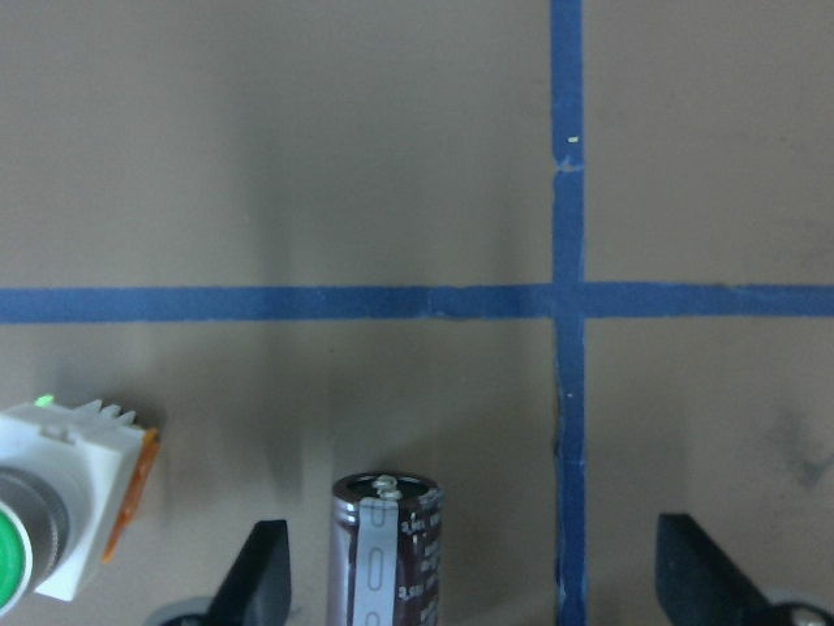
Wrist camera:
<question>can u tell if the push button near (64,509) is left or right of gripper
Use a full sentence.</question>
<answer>The lateral correction needed for the push button near (64,509) is to the left.</answer>
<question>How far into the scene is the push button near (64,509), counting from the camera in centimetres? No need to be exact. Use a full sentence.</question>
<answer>The distance from the camera to the push button near (64,509) is 13 cm.</answer>
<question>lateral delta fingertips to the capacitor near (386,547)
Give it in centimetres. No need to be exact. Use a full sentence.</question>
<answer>The off-center distance of the capacitor near (386,547) from the gripper centerline is 2 cm to the left.</answer>
